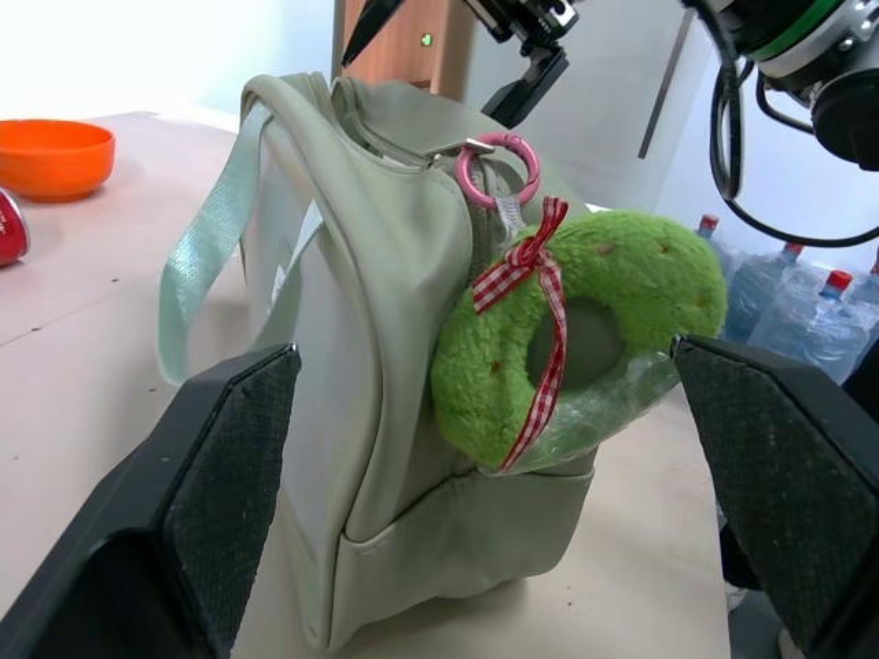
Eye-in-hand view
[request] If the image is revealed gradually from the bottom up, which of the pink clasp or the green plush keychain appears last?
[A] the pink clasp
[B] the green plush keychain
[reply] A
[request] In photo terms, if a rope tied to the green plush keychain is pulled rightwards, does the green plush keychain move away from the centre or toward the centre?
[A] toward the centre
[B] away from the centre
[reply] B
